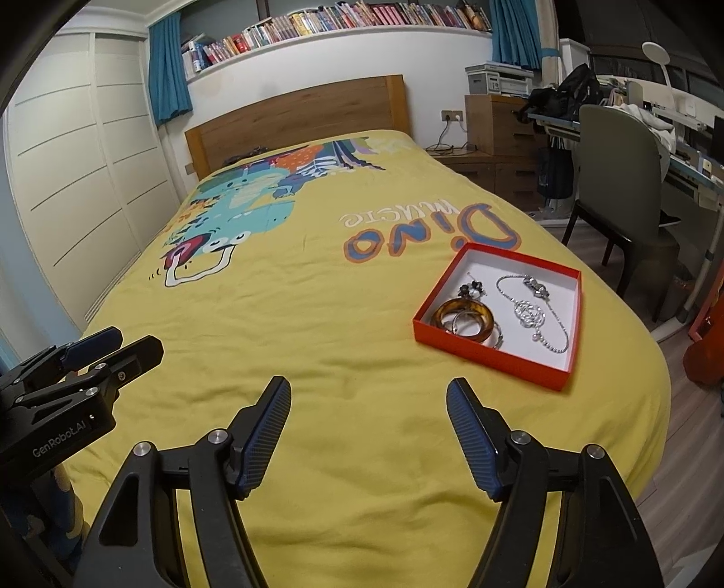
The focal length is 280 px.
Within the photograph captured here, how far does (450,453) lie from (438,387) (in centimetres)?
8.1

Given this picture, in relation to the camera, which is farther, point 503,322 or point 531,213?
point 531,213

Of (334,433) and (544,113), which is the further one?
(544,113)

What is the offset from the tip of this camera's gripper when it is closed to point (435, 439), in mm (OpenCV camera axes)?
(64, 92, 119)

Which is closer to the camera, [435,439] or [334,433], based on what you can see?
[435,439]

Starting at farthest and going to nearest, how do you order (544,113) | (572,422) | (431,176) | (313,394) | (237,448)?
1. (544,113)
2. (431,176)
3. (313,394)
4. (572,422)
5. (237,448)

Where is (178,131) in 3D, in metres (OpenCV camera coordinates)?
(-1.436, -1.333, 1.410)

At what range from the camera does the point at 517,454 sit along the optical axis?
0.065 meters

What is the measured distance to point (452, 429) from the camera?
25.3cm

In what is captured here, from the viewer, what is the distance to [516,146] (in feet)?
4.630

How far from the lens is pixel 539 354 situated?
0.301m

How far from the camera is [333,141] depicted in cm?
137.2

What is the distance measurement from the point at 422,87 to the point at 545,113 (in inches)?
35.22

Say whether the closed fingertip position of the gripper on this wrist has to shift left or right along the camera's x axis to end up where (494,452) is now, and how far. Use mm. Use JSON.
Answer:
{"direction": "right", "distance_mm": 36}

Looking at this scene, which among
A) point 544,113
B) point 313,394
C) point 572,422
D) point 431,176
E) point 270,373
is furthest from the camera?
point 544,113

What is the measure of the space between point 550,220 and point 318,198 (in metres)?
1.597

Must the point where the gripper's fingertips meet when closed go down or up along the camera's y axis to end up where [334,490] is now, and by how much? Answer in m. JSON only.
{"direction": "down", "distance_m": 0.134}

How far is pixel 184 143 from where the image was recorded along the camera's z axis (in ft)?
4.876

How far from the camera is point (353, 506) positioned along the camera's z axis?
8.10 inches

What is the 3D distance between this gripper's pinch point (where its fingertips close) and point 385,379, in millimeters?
196

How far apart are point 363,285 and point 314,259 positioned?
140 millimetres

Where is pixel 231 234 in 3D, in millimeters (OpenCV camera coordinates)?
(-408, -221, 739)

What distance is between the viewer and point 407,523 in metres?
0.187

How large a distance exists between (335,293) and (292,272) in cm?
12.4

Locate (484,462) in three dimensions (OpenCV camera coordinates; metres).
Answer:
(0.035, 0.046, 0.069)

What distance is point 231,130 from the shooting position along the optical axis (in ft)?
4.821

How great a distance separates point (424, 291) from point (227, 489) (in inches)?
15.63
